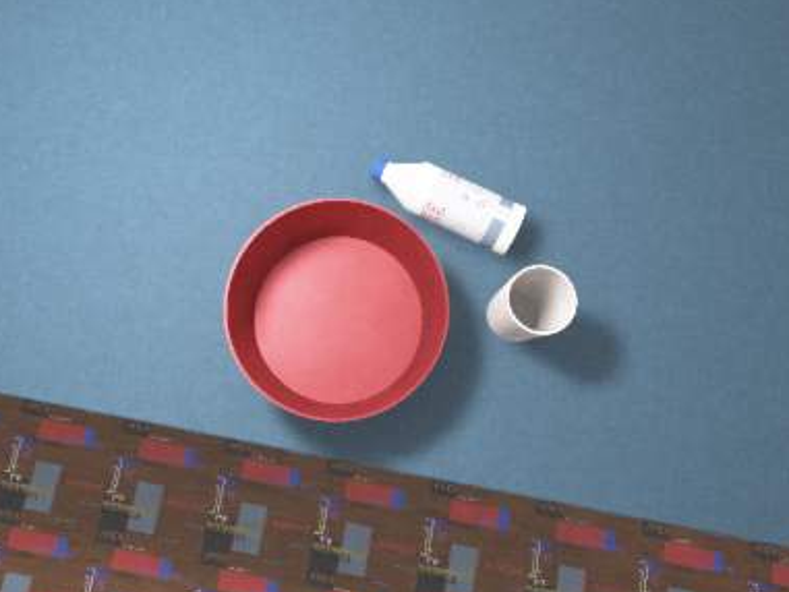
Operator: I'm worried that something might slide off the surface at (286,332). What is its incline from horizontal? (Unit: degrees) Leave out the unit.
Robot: 0
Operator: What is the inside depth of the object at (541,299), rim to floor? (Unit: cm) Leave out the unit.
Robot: 12.0
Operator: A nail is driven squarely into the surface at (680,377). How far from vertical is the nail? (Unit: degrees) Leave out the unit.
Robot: 0
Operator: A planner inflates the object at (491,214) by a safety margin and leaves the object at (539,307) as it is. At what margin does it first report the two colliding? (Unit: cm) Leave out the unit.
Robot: 3.8
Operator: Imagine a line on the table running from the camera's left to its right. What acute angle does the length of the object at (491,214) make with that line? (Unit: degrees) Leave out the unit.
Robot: 25
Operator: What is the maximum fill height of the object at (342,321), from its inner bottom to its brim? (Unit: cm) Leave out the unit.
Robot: 10.0
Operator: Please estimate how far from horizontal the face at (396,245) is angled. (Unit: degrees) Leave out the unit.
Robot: 79
